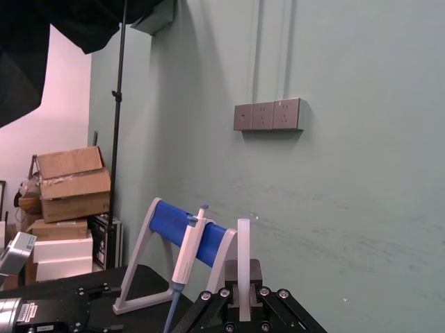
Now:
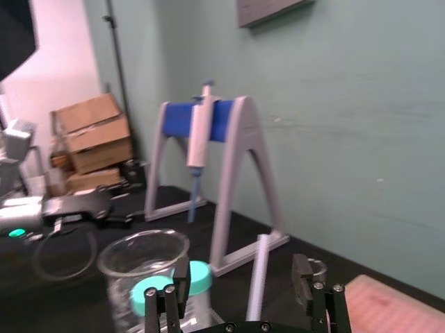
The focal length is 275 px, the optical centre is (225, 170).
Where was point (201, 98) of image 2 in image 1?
[195, 221]
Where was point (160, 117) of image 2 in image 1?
[150, 212]
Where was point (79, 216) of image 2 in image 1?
[52, 326]
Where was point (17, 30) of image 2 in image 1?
[25, 88]
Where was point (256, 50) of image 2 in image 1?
[246, 152]
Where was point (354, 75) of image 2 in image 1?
[329, 201]
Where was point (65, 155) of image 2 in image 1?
[34, 197]
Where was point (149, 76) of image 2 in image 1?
[141, 141]
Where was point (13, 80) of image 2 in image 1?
hidden
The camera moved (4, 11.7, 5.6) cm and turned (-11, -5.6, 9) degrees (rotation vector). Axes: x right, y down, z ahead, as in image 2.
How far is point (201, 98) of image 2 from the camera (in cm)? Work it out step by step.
Same point in image 1: (195, 221)
Lens distortion: small
Without the rotation = (195, 221) rotated by (11, 5.6, -9) degrees = (226, 170)
Parallax in y = 170 − 98 = 72 px
Pixels from centre = 170 − 170 = 0 px
Depth = (focal length × move down − pixels from centre × move ahead) ÷ parallax = (275 × 11.7 − 0 × 5.6) ÷ 72 = (3217.5 − 0) ÷ 72 = 3217.5 ÷ 72 = 44.7 cm
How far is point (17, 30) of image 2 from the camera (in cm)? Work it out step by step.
Same point in image 1: (25, 88)
Lens distortion: small
Without the rotation = (25, 88) rotated by (11, 5.6, -9) degrees = (38, 66)
Parallax in y = 66 − 30 = 36 px
Pixels from centre = 66 − 170 = -104 px
Depth = (focal length × move down − pixels from centre × move ahead) ÷ parallax = (275 × 11.7 − (-104) × 5.6) ÷ 36 = (3217.5 − (-582.4)) ÷ 36 = 3799.9 ÷ 36 = 105.6 cm
